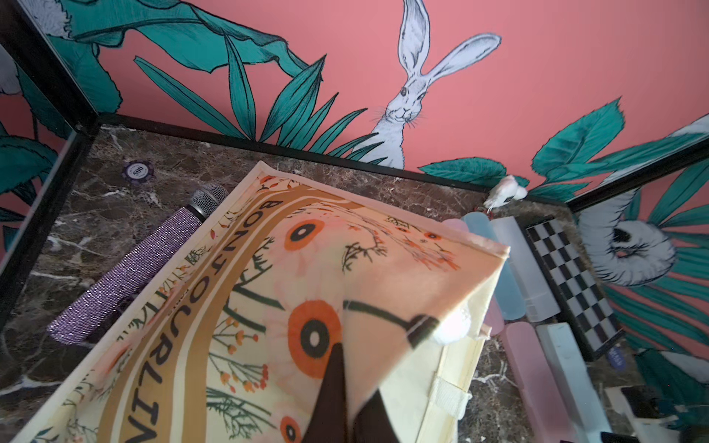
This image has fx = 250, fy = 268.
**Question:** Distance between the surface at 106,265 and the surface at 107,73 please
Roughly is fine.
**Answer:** 0.27 m

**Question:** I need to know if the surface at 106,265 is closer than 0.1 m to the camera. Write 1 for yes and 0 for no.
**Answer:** 0

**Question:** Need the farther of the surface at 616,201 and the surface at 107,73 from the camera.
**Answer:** the surface at 616,201

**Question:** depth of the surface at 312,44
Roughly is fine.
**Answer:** 0.35 m

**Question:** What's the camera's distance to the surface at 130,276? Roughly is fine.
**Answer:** 0.31 m

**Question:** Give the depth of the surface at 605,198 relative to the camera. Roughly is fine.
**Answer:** 0.70 m

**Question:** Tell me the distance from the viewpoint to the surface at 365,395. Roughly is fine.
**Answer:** 0.07 m

